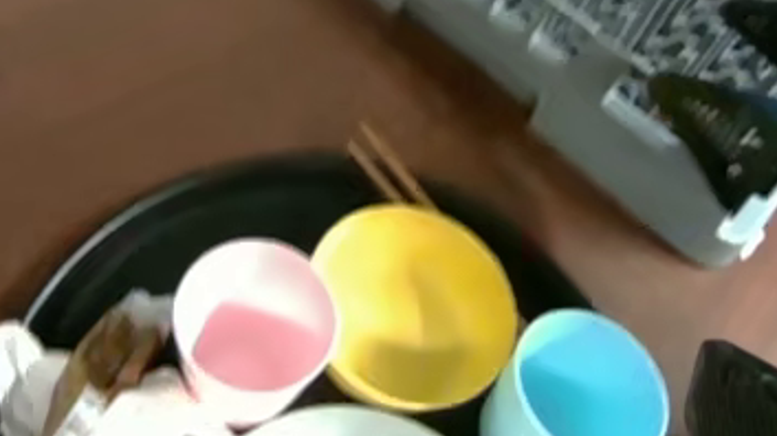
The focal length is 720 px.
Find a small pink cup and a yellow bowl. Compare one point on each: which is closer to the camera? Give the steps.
Small pink cup: at (254, 307), depth: about 37.9 cm
Yellow bowl: at (417, 280), depth: about 44.4 cm
Comparison: 37.9 < 44.4
Answer: small pink cup
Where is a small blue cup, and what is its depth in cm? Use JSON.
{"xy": [577, 401], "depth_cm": 38.9}
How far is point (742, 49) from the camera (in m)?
0.67
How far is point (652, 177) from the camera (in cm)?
51.2
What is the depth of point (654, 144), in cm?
50.1
